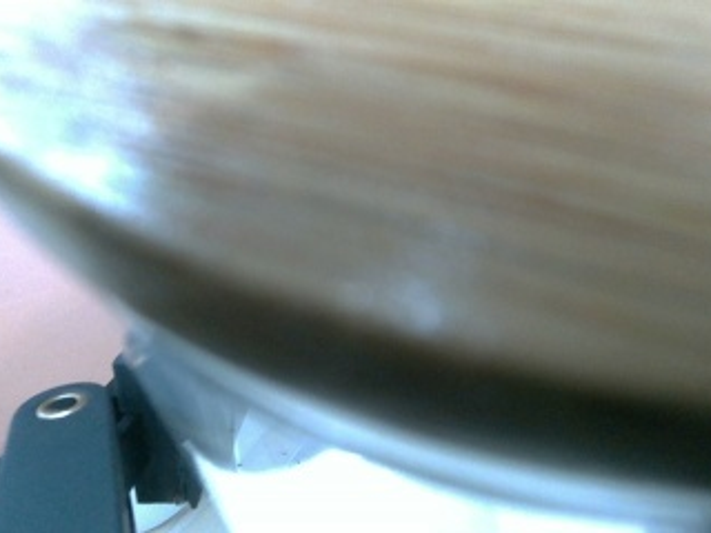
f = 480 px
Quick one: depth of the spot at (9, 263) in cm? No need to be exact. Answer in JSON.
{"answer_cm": 18}
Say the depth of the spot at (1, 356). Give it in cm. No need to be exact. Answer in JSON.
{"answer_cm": 16}
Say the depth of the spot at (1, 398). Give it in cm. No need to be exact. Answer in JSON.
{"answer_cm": 15}
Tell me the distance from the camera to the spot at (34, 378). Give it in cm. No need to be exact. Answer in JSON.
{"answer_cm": 15}
